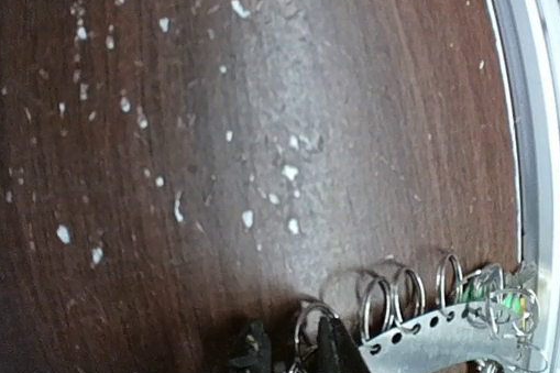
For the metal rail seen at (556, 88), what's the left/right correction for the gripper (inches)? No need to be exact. From here, 5 in right.
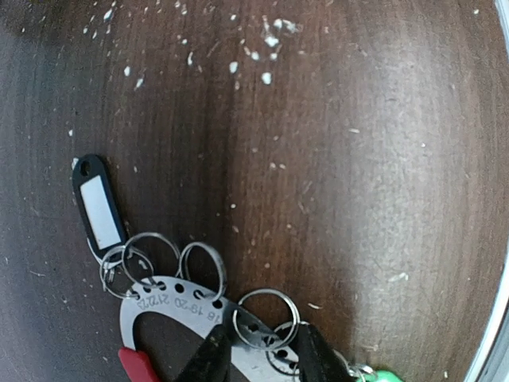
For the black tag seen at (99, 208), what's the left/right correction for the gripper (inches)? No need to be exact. From here, 3 in left.
